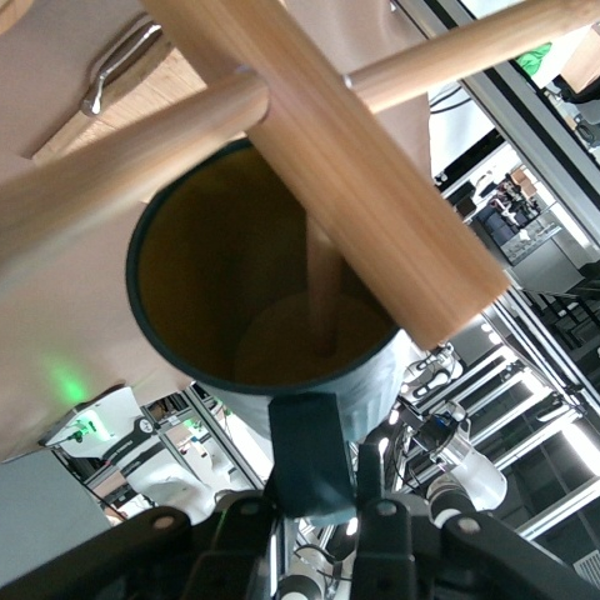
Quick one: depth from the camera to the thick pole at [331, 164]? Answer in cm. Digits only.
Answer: 9.6
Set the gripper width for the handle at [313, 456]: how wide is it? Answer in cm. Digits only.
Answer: 1.8
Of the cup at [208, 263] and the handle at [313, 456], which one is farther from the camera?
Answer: cup
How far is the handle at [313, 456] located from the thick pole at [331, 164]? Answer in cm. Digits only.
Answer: 6.8
